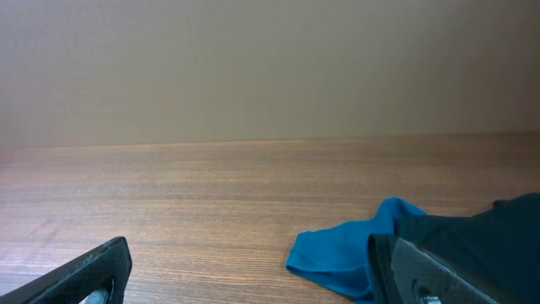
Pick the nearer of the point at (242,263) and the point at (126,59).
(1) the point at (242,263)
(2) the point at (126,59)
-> (1) the point at (242,263)
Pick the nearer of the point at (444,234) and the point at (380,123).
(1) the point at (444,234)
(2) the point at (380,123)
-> (1) the point at (444,234)
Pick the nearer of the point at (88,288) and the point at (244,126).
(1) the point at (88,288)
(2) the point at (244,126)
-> (1) the point at (88,288)
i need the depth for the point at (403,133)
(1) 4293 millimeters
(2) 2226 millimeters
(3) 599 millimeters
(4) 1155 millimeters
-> (3) 599 millimeters
